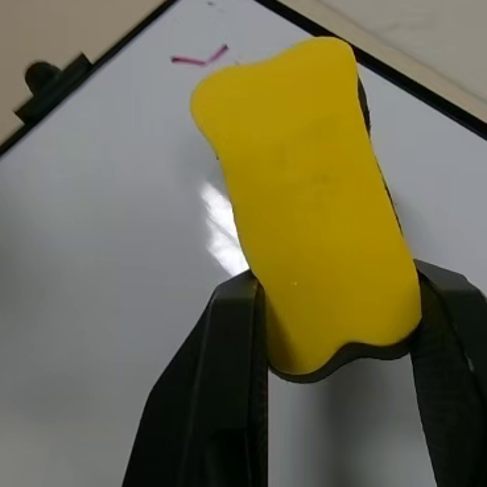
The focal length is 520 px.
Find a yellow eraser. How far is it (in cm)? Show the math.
Location: (280, 119)
Edge pixels: (238, 230), (384, 185)
Apparent size = √((384 − 238)² + (230 − 185)²) = 153 px
True size ≈ 2.9 cm
Depth = focal length × true size / apparent size = 520 × 2.9 / 153 = 9.9 cm
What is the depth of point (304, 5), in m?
0.19
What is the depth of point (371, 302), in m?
0.09
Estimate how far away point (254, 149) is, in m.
0.10
